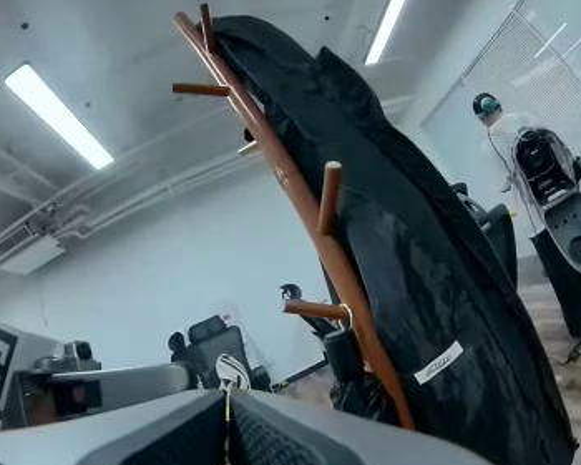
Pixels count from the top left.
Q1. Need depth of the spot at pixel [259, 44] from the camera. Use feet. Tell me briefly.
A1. I'd say 1.3 feet.

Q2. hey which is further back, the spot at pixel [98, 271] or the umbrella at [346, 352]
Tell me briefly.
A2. The spot at pixel [98, 271], by depth.

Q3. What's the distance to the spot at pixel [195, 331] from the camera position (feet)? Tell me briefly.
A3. I'd estimate 6.6 feet.

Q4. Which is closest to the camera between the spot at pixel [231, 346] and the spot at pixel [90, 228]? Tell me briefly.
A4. The closer one is the spot at pixel [231, 346].

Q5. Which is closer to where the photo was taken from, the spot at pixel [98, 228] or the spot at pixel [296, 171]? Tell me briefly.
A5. Should be the spot at pixel [296, 171].

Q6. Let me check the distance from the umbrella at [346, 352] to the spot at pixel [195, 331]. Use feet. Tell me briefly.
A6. Looks like 6.8 feet.

